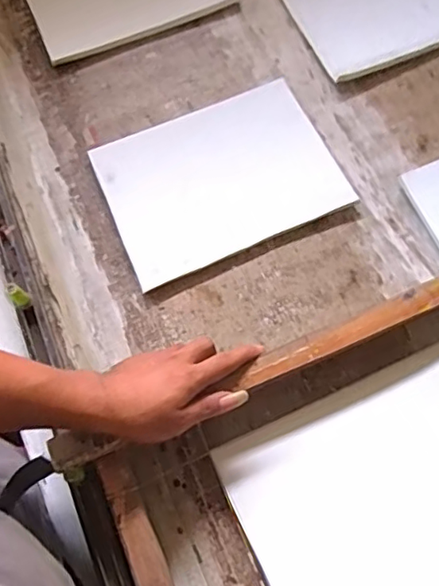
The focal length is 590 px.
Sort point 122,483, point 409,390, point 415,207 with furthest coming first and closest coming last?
point 415,207 → point 409,390 → point 122,483

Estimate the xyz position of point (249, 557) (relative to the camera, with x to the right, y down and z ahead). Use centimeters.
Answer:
(2.7, 24.8, 57.8)

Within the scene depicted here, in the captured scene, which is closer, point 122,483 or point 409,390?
point 122,483

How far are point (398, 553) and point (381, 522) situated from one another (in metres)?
0.03

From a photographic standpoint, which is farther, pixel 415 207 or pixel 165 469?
pixel 415 207

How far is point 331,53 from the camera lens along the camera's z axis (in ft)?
2.41

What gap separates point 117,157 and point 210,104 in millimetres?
136

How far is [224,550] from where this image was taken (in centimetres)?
58.1

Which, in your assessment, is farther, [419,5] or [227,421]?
[419,5]

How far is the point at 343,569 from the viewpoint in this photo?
0.56m

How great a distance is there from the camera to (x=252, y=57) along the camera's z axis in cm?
74.4

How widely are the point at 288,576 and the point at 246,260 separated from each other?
0.32 meters

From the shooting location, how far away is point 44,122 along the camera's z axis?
71.6cm

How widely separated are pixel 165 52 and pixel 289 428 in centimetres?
49.3

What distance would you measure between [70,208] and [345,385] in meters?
0.37

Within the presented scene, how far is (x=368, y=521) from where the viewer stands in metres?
0.58

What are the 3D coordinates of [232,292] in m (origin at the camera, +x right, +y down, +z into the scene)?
(0.014, -0.003, 0.658)

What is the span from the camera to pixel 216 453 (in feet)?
1.96

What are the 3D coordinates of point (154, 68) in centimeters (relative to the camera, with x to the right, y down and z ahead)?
(-8.5, -29.3, 73.8)

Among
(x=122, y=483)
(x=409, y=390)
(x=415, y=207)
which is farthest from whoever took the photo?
(x=415, y=207)

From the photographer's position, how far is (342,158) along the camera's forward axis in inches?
27.76

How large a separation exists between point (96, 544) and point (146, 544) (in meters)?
0.05

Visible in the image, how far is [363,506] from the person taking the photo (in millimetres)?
585
